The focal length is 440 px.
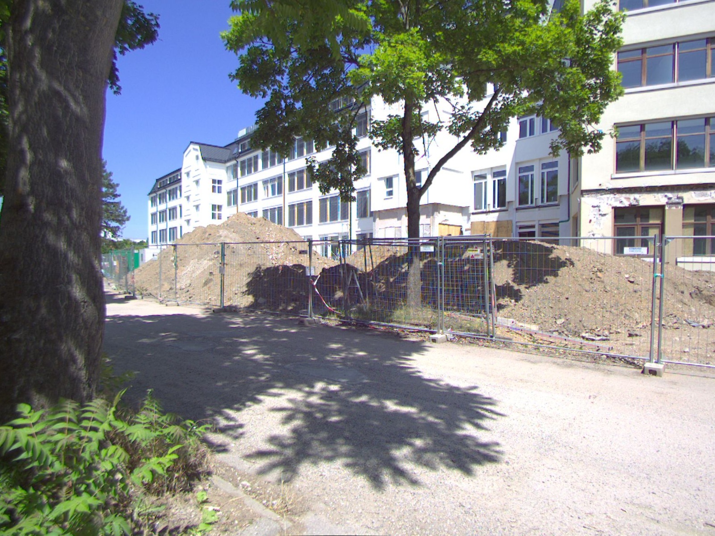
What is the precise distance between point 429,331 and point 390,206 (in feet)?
95.0

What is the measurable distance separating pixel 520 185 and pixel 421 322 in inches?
1350

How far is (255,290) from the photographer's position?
14183mm

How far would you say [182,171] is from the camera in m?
73.0

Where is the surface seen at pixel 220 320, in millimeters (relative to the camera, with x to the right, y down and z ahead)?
(-3346, 1242, 10549)

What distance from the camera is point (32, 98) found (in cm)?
219

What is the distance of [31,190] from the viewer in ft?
7.18

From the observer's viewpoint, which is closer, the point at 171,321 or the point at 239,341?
the point at 239,341

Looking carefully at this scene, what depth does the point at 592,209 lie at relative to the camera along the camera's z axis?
2414 centimetres

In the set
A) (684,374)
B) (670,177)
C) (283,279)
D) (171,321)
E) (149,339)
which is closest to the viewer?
(684,374)

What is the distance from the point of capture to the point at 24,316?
6.84ft

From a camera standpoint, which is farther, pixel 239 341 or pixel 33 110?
pixel 239 341

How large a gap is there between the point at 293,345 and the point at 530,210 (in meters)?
28.2

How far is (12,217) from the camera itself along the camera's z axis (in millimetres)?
2134

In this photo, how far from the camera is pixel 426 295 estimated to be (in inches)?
517

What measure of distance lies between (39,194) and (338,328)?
7.79 m

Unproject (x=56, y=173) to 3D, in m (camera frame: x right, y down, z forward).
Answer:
(-1.58, -0.48, 2.24)

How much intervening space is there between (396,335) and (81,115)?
292 inches

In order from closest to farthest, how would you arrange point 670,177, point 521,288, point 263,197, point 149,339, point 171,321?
point 149,339, point 171,321, point 521,288, point 670,177, point 263,197

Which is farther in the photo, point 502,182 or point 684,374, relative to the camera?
point 502,182

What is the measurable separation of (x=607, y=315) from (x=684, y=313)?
2.94 metres

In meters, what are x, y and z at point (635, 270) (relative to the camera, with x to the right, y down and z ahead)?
(8.70, 0.09, 14.17)

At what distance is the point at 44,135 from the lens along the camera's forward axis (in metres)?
2.21
